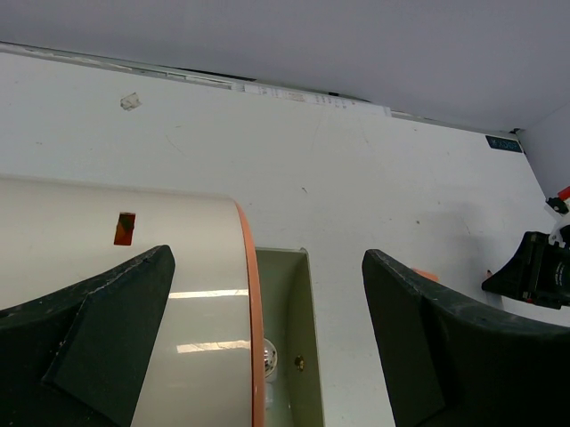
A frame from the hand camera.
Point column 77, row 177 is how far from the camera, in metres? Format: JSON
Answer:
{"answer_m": 0.398}
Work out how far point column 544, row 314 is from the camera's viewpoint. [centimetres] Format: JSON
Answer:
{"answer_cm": 59.4}
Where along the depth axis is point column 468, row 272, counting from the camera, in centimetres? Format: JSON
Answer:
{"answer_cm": 56.7}
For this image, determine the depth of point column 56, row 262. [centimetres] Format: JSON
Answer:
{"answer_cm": 13.1}
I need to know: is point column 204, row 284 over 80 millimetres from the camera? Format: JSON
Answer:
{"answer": true}
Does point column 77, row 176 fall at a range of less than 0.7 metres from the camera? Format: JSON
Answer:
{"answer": true}
